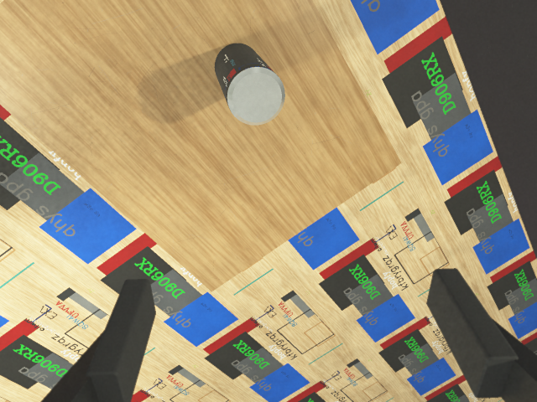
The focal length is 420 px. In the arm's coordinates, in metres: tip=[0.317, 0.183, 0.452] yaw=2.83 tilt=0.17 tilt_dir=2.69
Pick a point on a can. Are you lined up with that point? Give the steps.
Can: pixel (248, 85)
Where the gripper would land: (208, 62)
Offset right in the image: about 0.026 m
Offset up in the image: about 0.006 m (as if seen from straight overhead; perspective puts the point's pixel below the landing spot)
Image right, in the arm's axes = (cos(yaw), sin(yaw)) = (cos(2.83), sin(2.83)) = (-0.952, 0.307)
Image up, in the arm's axes = (-sin(yaw), cos(yaw)) = (-0.307, -0.952)
Move = offset right * image right + offset up * image up = 0.026 * (-0.952, 0.307) + 0.006 * (-0.307, -0.952) = (-0.027, 0.002) m
Target = tip + move = (0.317, 0.183) + (-0.027, 0.002) = (0.290, 0.185) m
Length of the move = sqrt((-0.027)^2 + 0.002^2) = 0.027 m
Lined up (within 0.02 m)? 0.027 >= 0.02, so no
